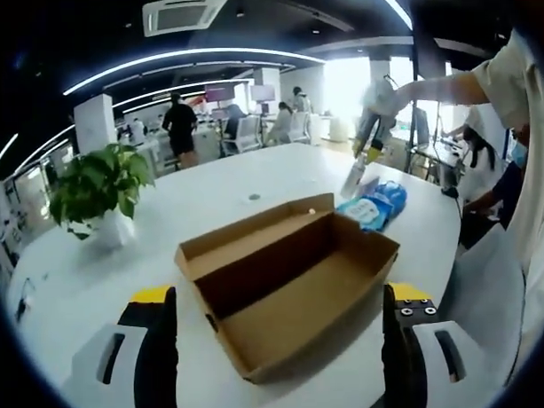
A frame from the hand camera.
Q: Depth order question: does the spot at pixel (381, 336) come after the spot at pixel (406, 114) going away from the camera? Answer yes or no.
A: no
Q: Depth order question: does the spot at pixel (235, 161) come after the spot at pixel (303, 270) going away from the camera? Answer yes or no.
A: yes
Q: Looking at this photo, what's the depth of the spot at pixel (367, 58), in m?
A: 3.41
Q: the depth at the spot at pixel (176, 61), in m?
A: 3.20
Q: Please report the distance between the lens and the spot at pixel (343, 148). Use m.
A: 4.04
Q: So how far is the spot at pixel (367, 58) from the spot at pixel (406, 114), in m?
A: 2.01
